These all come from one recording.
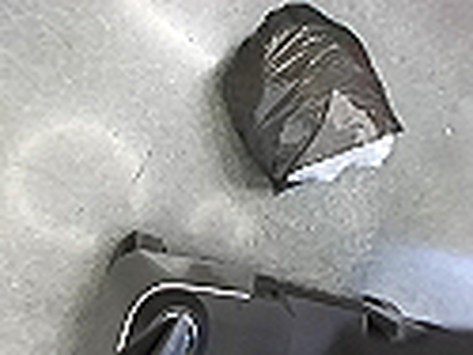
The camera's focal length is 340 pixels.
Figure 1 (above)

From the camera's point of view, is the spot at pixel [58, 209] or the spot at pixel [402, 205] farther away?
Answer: The spot at pixel [402, 205]
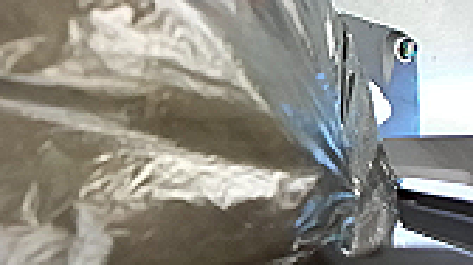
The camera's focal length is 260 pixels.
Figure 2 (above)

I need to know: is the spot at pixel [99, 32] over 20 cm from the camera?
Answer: No
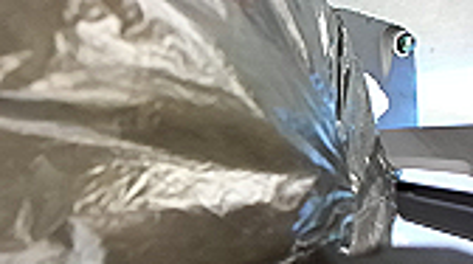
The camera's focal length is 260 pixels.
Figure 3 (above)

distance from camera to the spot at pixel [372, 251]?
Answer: 6.9 cm
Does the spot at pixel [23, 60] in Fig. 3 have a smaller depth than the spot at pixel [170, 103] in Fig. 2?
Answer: Yes
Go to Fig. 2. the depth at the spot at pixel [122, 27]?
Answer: 9.2 cm
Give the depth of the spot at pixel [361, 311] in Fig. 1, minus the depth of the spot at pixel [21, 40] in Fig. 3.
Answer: 54.2 cm
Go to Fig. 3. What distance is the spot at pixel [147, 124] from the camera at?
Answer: 9.5 cm
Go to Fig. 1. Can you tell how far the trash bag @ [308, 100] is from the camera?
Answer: 58.8 cm
